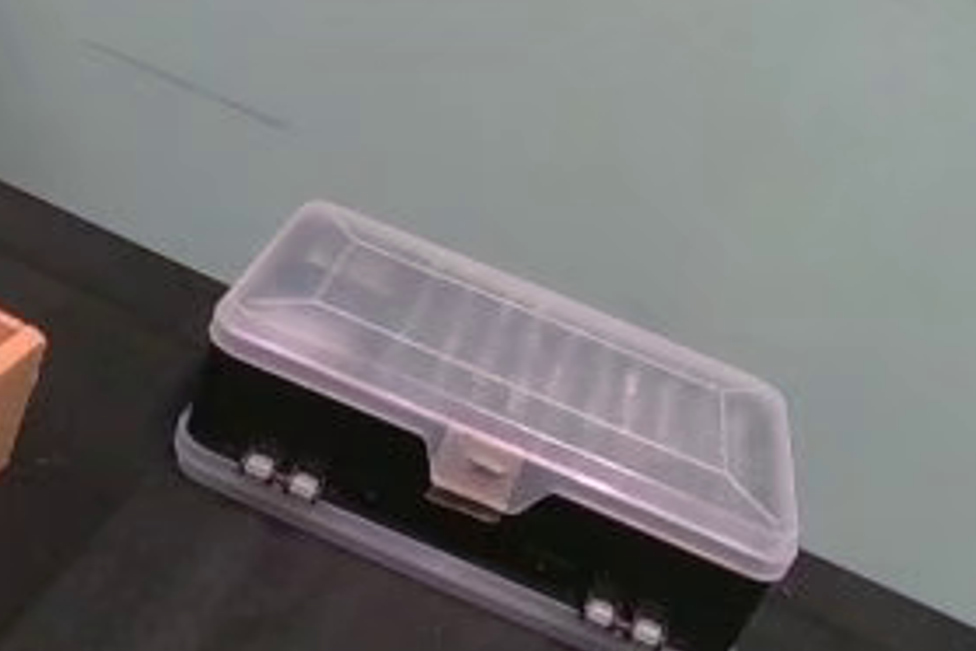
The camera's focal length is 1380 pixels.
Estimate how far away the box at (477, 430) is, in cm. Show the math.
Actual size ≈ 15.2 cm
Opposite edges: (216, 319), (788, 564)
Size in pixels = √((788 − 216)² + (564 − 319)²) = 622 px
Distance from the camera = focal length × actual size ÷ size in pixels = 1380 × 15.2 ÷ 622 = 33.7 cm
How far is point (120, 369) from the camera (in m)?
0.40
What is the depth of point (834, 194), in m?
0.64
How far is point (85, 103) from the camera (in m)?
0.76
